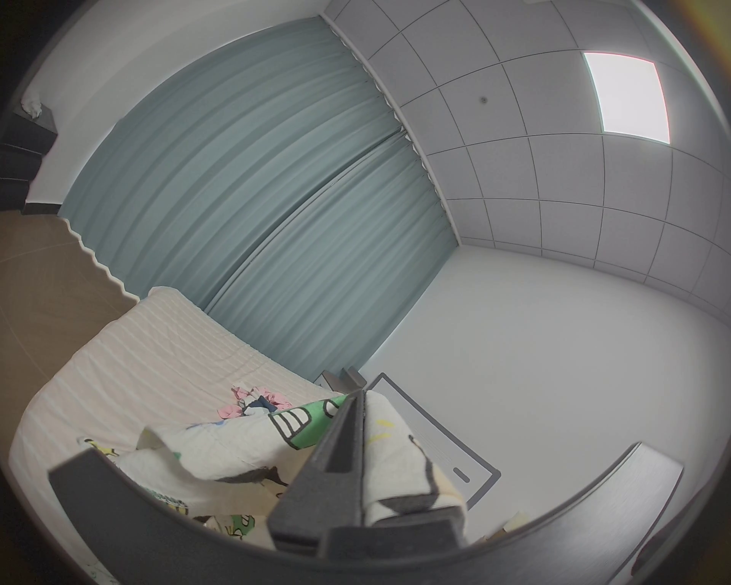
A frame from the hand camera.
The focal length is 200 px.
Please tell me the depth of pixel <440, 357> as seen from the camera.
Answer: It's about 1.82 m away.
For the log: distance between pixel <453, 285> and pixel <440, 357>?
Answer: About 0.95 m, straight-line.
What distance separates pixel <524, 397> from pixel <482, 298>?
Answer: Roughly 1.09 m.
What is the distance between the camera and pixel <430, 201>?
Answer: It's about 2.19 m away.
